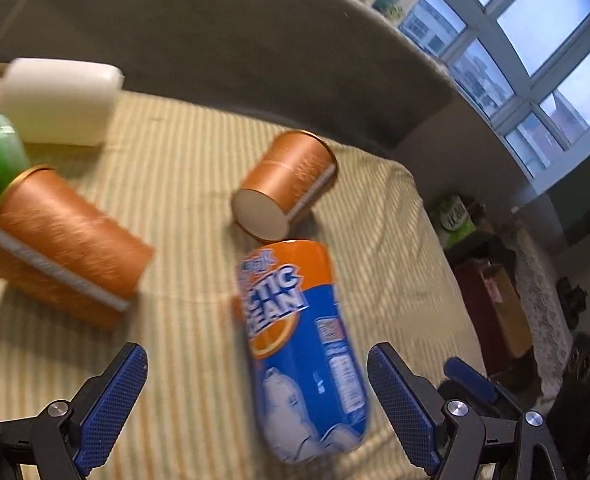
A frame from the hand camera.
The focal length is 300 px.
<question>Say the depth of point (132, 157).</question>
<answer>22.2cm</answer>
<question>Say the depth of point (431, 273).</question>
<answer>37.0cm</answer>
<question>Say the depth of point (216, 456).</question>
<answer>13.9cm</answer>
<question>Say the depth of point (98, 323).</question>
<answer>12.7cm</answer>
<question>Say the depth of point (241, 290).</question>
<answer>17.9cm</answer>
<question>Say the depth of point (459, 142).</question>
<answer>54.8cm</answer>
